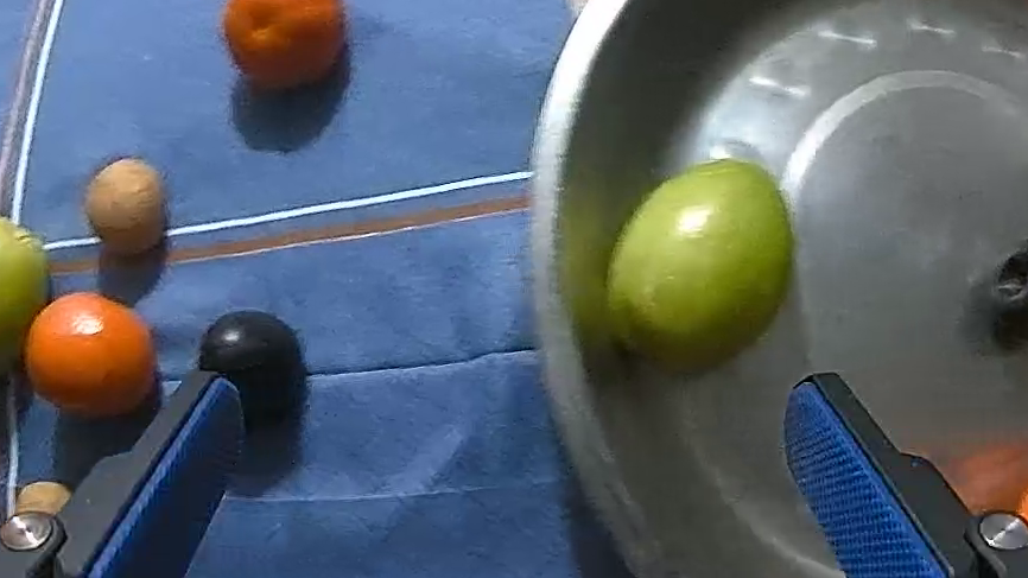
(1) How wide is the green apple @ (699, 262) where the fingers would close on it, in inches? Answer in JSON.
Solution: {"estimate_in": 1.5}
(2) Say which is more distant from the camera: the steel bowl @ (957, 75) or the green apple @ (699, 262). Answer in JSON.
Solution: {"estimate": "steel bowl"}
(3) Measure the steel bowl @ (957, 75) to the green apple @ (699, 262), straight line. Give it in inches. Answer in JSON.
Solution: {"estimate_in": 4.6}
